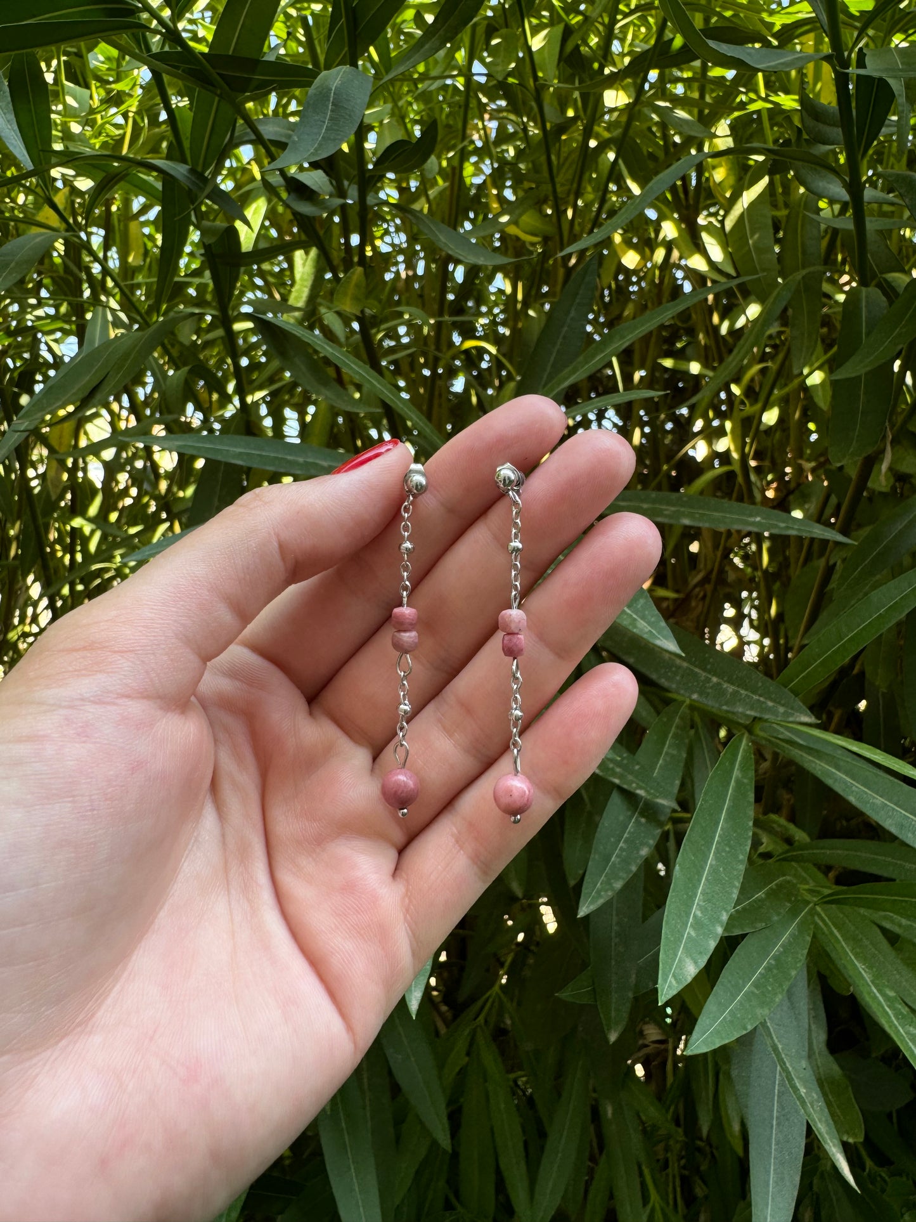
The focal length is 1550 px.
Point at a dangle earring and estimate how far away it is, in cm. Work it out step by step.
Location: (513, 648)
Opposite edges: (511, 465), (516, 821)
Apparent size = √((516 - 511)² + (821 - 465)²) = 356 px
True size ≈ 6.5 cm
Distance = focal length × true size / apparent size = 1550 × 6.5 / 356 = 28.3 cm
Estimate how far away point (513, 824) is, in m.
0.288
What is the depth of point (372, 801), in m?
0.297
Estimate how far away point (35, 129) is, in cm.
31.0
